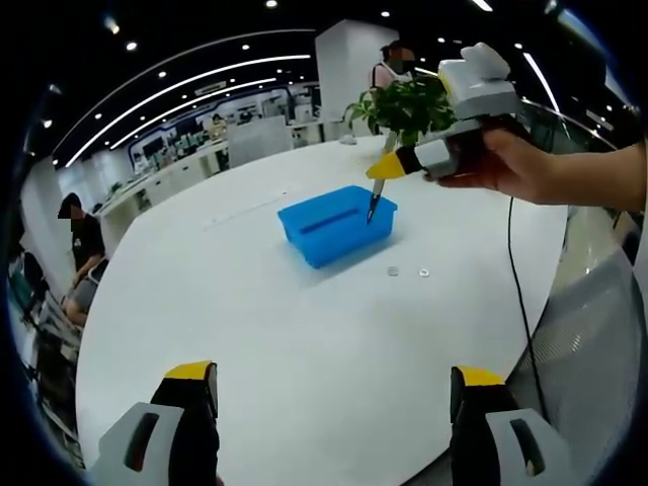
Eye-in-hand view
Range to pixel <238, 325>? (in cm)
Pixel <238, 325> sits about 25.2 centimeters away.
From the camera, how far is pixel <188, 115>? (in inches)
The camera is 122.8 inches from pixel <188, 115>.
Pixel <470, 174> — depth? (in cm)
I'd say 18.8 centimeters.
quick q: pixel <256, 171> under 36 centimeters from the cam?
no
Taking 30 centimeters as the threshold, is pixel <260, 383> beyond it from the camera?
no
